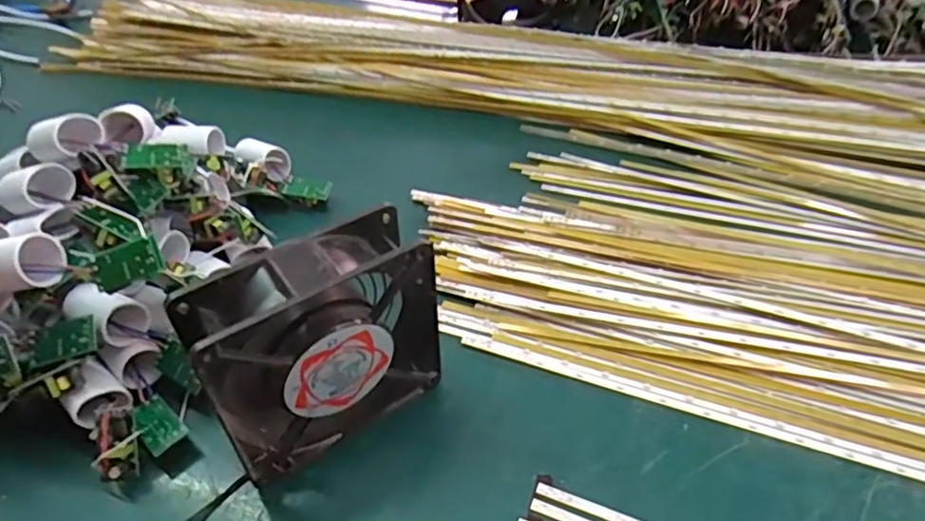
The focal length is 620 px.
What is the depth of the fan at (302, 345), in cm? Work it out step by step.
Opposite edges: (196, 375), (434, 255)
Actual size ≈ 13.9 cm
Apparent size = √((434 − 196)² + (375 − 255)²) = 267 px
Depth = focal length × actual size ÷ apparent size = 620 × 13.9 ÷ 267 = 32.3 cm
